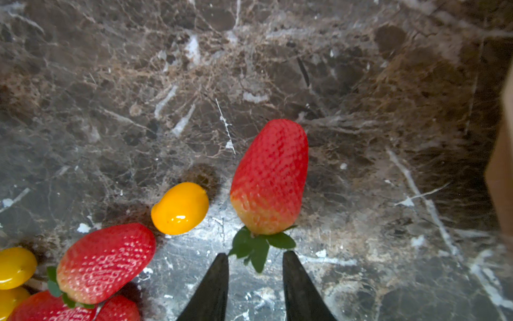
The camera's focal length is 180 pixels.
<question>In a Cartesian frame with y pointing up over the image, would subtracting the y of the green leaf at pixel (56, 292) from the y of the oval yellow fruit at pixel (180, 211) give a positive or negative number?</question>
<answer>positive</answer>
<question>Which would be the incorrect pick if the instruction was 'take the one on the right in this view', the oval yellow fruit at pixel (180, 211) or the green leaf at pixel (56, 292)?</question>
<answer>the green leaf</answer>
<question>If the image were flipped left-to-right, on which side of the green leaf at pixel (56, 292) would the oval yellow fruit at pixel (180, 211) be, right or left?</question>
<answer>left</answer>
